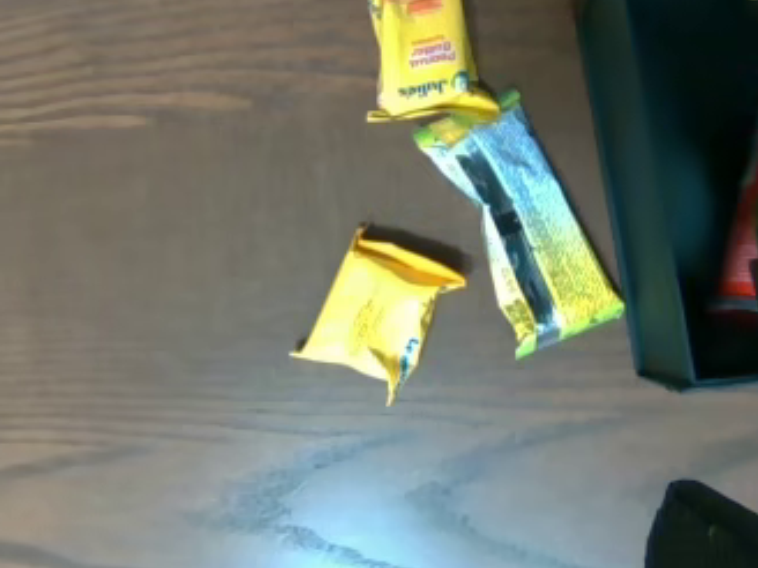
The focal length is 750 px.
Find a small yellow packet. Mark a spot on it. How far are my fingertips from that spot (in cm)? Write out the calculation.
Where the fingertips would meet: at (292, 515), depth ≈ 9.5 cm
Small yellow packet: at (373, 319), depth ≈ 35.8 cm
Ahead = object depth − fingertip depth = 35.8 − 9.5 = 26.3 cm
Right of the fingertips ≈ 3.6 cm
Down from the fingertips ≈ 0.0 cm
Straight-line distance = √(ahead² + right² + down²) = √(26.3² + 3.6² + 0.0²) = 26.5 cm
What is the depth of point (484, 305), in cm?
37.4
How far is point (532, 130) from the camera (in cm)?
37.3
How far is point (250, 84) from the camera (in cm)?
41.6
